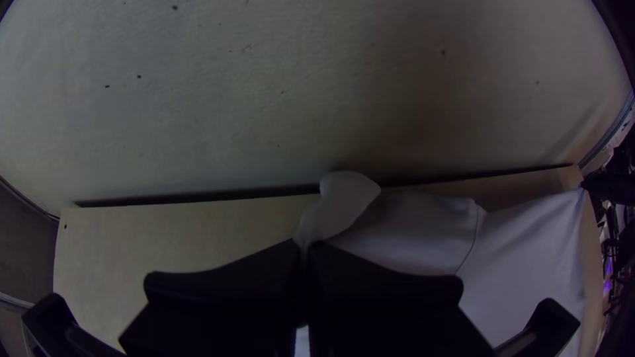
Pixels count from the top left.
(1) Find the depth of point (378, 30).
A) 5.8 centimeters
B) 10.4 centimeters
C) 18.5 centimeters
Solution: B
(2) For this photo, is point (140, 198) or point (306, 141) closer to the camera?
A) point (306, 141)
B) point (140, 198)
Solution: A
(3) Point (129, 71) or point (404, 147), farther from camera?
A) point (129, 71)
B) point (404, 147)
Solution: B
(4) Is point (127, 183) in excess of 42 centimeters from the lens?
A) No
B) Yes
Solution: A
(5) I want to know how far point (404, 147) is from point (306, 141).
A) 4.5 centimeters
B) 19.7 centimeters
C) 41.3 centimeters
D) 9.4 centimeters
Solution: D
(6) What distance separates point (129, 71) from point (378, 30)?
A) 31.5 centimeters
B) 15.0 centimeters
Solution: B
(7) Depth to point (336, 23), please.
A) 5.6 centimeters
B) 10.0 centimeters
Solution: B
